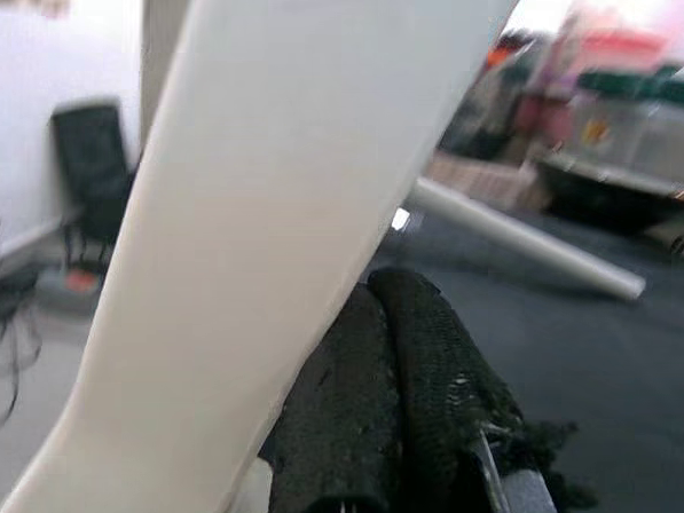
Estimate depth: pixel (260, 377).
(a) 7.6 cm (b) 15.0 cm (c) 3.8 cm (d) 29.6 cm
(a) 7.6 cm
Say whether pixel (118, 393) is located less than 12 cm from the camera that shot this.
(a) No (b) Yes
(b) Yes
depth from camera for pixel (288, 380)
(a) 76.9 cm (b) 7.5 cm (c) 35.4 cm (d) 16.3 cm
(b) 7.5 cm
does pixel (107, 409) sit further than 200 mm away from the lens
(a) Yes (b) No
(b) No
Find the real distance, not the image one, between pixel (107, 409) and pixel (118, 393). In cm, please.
0.6 cm
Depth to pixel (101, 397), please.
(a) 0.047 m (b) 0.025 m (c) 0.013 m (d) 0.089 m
(d) 0.089 m
